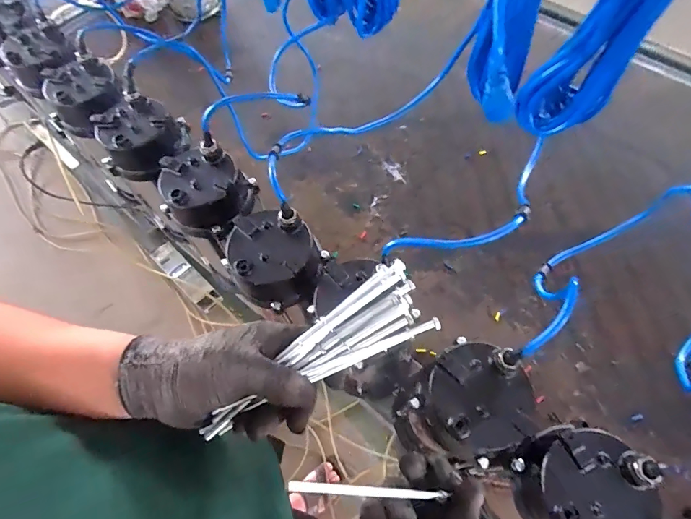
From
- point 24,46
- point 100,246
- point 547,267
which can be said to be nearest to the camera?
point 547,267

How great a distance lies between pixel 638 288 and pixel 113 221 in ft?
6.07

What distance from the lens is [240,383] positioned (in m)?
0.30

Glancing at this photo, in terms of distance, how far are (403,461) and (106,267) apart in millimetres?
1745

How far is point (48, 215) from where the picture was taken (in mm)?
1847

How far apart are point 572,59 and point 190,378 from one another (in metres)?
0.47

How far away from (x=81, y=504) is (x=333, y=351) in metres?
0.19

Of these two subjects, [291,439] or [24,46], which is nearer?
[24,46]

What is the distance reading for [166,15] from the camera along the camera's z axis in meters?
1.13

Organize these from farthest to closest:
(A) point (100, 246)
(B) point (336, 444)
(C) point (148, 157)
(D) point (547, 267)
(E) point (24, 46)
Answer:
(A) point (100, 246)
(B) point (336, 444)
(E) point (24, 46)
(C) point (148, 157)
(D) point (547, 267)

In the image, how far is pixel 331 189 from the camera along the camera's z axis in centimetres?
87.7

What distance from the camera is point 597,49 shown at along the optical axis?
15.85 inches

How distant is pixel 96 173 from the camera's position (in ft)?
4.81

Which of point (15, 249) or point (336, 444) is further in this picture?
point (15, 249)

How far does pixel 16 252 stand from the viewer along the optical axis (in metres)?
1.87

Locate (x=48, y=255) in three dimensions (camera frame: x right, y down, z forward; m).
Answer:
(-1.276, -0.016, 1.776)

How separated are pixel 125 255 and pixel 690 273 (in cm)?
182.9

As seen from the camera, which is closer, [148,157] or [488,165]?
[148,157]

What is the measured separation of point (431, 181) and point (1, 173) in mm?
2127

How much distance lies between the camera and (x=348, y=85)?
1.07 meters

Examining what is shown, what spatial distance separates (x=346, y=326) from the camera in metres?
0.34

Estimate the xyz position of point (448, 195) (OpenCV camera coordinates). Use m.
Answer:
(0.235, -0.145, 0.918)

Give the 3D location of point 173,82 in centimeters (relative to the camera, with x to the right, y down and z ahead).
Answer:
(-44.5, -45.8, 107.5)
